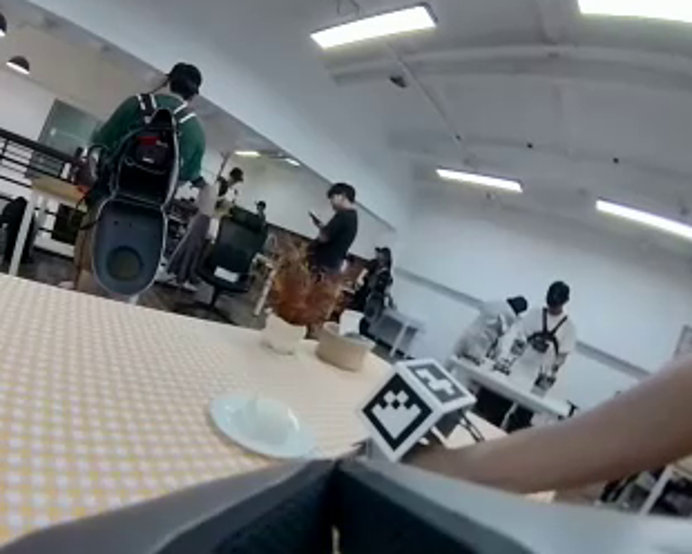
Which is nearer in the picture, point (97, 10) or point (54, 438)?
point (54, 438)

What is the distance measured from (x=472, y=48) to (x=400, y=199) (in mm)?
3436

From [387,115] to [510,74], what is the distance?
7.677ft

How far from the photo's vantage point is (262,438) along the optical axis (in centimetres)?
43.1

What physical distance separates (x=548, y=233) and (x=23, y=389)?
5777 millimetres

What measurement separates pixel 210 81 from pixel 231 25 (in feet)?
2.299

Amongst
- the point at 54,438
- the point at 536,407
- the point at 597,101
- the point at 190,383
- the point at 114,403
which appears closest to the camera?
the point at 54,438

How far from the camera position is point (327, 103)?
14.825 feet

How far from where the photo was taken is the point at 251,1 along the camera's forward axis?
10.562 ft

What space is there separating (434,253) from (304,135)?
293.6 centimetres

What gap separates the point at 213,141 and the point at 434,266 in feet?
13.734

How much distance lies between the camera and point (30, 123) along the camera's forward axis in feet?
10.271

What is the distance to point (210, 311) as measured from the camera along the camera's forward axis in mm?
3305

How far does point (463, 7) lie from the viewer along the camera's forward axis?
263.3cm

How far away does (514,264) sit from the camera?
16.444 ft

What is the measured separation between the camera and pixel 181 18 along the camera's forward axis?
2871mm

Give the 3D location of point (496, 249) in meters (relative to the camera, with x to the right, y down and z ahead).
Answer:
(2.429, -0.458, 5.216)

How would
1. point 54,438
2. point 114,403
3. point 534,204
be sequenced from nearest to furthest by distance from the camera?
point 54,438 → point 114,403 → point 534,204

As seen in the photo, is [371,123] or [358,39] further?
[371,123]

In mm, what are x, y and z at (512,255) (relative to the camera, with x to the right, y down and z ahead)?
(2625, -345, 5060)

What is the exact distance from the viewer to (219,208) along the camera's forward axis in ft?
12.153

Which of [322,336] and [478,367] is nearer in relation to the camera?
[322,336]

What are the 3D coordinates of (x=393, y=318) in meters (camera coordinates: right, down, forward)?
(0.844, 0.721, 5.834)
